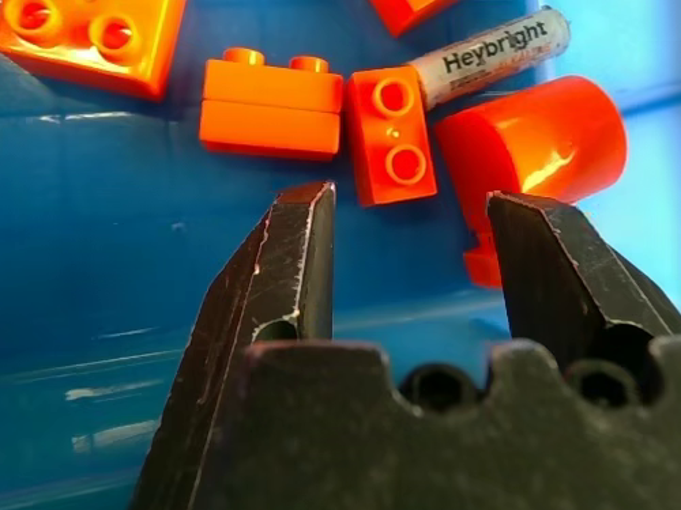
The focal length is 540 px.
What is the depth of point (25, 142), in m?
0.124
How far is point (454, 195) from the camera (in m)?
0.147
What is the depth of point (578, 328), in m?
0.072
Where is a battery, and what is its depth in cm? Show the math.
Pixel: (486, 59)
Edges: (483, 31), (502, 78)
Size in the image = √((502 - 483)² + (78 - 31)²) = 51 px
True size ≈ 1.3 cm
Depth = focal length × true size / size in the image = 540 × 1.3 / 51 = 13.8 cm
